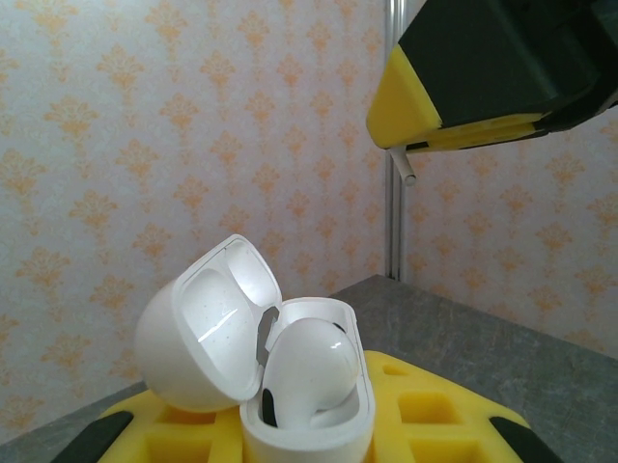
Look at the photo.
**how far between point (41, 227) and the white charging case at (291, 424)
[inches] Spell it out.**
twenty-one inches

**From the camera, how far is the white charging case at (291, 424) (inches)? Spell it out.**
two inches

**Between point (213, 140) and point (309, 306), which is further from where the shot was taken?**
point (213, 140)

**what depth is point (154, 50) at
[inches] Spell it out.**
twenty-one inches

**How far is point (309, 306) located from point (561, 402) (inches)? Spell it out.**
twenty-three inches

